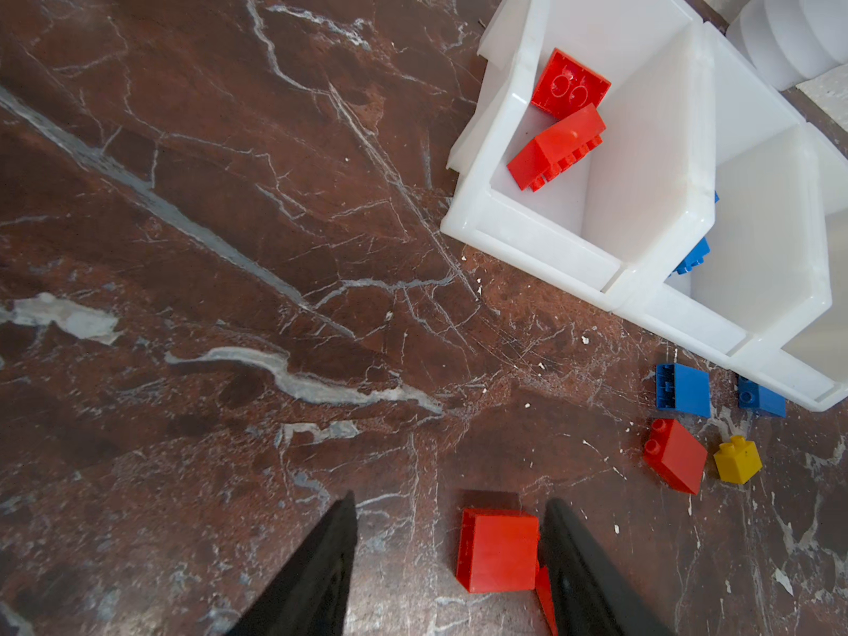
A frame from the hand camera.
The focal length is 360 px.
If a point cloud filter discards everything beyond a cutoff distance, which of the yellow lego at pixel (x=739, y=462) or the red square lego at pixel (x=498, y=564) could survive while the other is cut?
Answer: the red square lego
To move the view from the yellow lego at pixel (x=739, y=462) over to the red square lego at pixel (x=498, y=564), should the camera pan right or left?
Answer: left
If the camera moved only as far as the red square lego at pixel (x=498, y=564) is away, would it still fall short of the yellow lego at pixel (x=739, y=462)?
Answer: yes
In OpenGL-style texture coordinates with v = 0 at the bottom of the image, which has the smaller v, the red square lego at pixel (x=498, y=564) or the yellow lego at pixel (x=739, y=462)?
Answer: the red square lego
